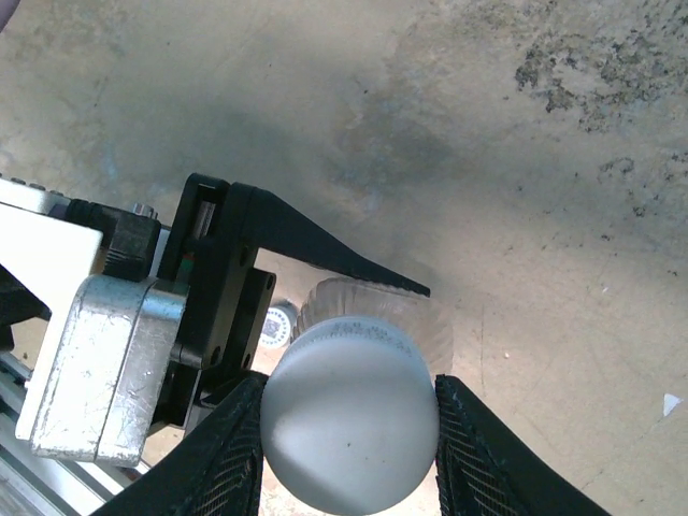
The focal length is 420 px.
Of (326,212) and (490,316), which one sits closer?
(490,316)

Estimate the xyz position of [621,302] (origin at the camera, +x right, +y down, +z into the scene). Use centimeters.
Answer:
(17.7, 3.0, 26.5)

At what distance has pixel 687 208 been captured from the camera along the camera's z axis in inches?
10.36

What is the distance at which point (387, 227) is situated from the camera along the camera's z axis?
0.299m

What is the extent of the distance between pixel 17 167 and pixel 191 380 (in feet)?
1.088

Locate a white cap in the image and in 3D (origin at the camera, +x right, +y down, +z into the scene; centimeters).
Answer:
(349, 414), at (0.1, 3.3, 8.8)

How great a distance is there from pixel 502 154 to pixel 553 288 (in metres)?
0.096

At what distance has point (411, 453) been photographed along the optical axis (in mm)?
88

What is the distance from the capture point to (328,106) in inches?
12.47

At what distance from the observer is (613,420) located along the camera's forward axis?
10.22 inches

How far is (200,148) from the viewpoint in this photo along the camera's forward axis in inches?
13.19

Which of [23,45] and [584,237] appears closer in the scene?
[584,237]

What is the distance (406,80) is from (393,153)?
0.182ft

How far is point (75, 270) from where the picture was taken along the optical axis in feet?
0.331

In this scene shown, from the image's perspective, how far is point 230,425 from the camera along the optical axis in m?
0.071

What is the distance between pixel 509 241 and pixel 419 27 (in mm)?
170

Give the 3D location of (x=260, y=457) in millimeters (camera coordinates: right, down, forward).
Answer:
(-18, 42, 88)
